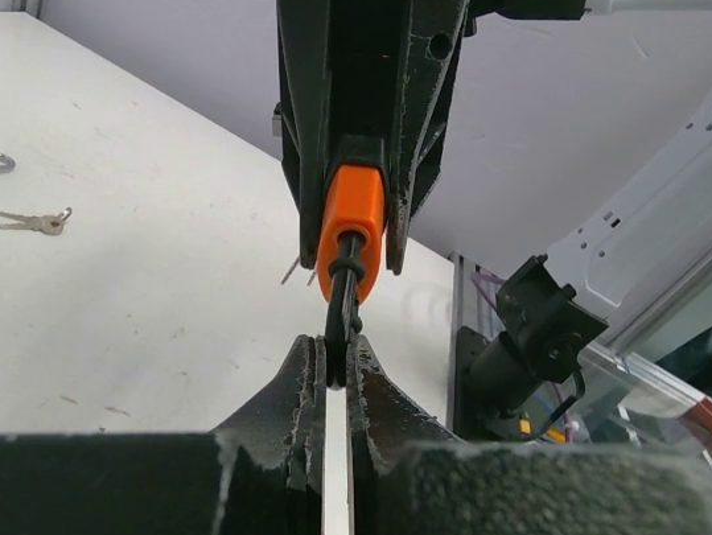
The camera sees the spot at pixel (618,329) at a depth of 80.2 centimeters.
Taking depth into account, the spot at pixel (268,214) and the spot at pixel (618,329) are 56.5 centimeters apart.
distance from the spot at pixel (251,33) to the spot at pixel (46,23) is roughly 31.9 centimeters
